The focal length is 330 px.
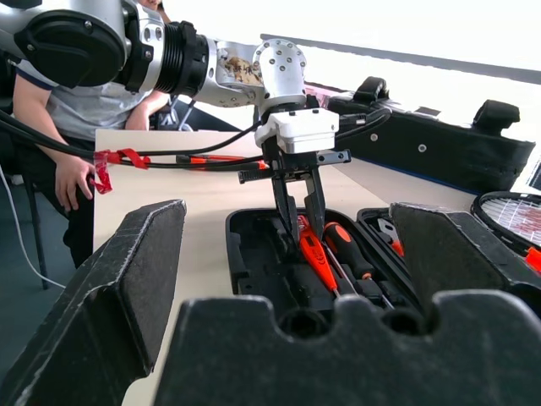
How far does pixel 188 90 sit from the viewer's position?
0.991 feet

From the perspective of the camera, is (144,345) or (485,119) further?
(485,119)

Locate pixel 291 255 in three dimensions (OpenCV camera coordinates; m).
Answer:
(0.022, 0.048, 0.297)

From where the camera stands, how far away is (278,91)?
0.288m

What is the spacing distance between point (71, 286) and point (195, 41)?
0.270 metres

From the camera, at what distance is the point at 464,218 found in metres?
0.073

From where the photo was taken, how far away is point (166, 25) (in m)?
0.274

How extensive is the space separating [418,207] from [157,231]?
2.60 inches

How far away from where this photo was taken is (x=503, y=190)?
514 mm

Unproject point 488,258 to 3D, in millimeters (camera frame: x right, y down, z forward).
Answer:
(42, 11, 62)

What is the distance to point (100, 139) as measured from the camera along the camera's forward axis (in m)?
0.563

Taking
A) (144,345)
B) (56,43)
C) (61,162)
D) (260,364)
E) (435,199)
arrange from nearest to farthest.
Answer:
1. (260,364)
2. (144,345)
3. (56,43)
4. (435,199)
5. (61,162)

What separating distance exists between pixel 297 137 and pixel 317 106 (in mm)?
48

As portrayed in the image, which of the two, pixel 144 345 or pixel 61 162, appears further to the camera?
pixel 61 162

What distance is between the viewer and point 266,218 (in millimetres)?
341

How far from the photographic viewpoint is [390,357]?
0.131 ft

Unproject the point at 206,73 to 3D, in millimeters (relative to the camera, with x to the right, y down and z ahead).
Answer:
(-52, -112, 294)

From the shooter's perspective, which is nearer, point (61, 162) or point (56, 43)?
point (56, 43)

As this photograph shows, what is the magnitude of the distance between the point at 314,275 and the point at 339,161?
0.105 meters

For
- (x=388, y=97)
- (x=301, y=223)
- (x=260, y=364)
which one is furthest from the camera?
(x=388, y=97)

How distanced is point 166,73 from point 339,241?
216mm

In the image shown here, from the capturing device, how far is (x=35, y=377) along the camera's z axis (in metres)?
0.047

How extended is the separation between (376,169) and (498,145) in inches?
7.27
